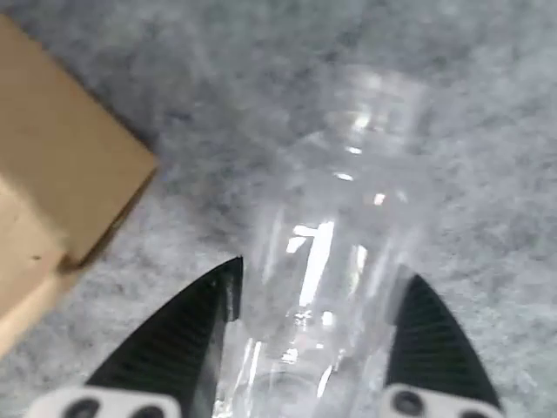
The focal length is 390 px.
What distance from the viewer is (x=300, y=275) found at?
12.4 cm

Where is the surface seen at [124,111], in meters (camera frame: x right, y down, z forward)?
(-0.044, -0.026, 0.105)

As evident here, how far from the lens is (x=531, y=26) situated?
9.8cm

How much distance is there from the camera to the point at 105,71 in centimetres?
10.1

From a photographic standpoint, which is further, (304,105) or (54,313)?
(54,313)

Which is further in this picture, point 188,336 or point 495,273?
point 495,273

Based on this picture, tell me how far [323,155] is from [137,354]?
0.230 feet

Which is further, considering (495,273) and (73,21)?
(495,273)

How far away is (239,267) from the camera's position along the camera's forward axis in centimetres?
12.5

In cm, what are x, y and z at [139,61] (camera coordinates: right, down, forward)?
(-3.7, -3.8, 10.0)

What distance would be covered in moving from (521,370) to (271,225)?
0.118 meters

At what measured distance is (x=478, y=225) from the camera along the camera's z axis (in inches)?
4.90

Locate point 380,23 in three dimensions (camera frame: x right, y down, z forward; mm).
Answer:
(23, -46, 98)

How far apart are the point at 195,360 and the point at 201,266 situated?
0.138ft

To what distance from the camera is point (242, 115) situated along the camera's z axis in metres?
0.107

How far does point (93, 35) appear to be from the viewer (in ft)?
0.318

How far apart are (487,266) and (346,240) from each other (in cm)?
5.1

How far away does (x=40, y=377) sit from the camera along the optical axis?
0.150 metres

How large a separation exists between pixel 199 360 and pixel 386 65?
0.283ft

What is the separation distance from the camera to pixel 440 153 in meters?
0.113
